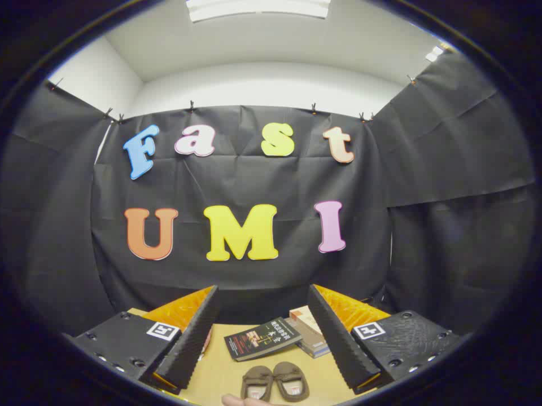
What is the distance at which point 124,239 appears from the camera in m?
0.753

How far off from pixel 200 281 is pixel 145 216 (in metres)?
0.490

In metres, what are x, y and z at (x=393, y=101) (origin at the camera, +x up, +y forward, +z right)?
(0.772, 0.789, 0.801)

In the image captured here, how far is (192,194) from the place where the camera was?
89.1cm

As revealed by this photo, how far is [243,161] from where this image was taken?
969 millimetres

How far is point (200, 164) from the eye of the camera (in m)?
0.923

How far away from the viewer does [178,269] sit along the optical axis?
2.541ft

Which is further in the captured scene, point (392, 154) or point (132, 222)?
point (392, 154)

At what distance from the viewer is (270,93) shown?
1.116m

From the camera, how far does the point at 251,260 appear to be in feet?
2.777

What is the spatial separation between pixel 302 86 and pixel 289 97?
0.248 metres

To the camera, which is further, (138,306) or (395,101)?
(395,101)

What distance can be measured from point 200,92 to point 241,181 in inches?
36.26

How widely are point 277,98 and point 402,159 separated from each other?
961 mm

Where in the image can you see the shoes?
(291,374)

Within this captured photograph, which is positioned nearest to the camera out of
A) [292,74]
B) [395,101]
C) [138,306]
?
[138,306]

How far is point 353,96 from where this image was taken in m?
1.221

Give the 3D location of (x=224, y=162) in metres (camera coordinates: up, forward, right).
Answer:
(0.253, 0.949, -0.253)
